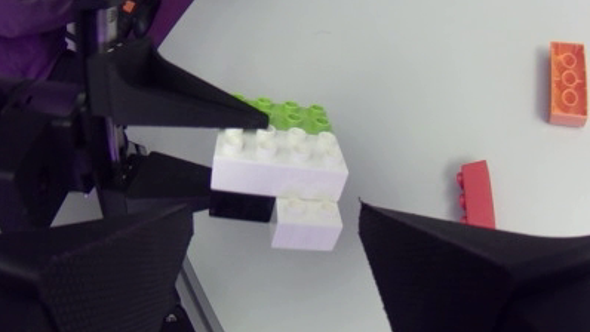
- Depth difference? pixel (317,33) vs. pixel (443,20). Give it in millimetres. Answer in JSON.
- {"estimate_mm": 95}
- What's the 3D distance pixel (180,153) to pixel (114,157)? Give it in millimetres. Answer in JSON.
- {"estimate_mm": 304}
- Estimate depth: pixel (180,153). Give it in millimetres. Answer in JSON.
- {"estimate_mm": 471}
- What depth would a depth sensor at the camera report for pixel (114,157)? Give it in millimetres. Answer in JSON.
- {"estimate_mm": 174}
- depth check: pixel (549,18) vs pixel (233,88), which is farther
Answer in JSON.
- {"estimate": "pixel (233,88)"}
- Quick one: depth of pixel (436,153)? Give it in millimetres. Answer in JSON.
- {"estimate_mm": 259}
